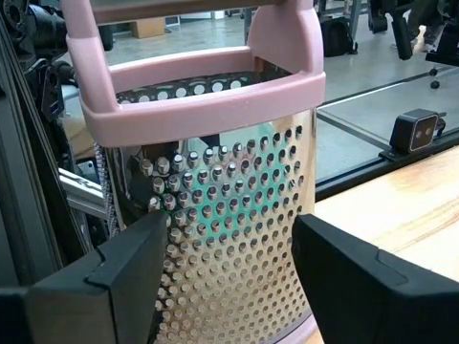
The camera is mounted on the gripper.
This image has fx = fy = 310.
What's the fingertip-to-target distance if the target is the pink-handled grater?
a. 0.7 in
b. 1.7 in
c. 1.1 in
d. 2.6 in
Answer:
b
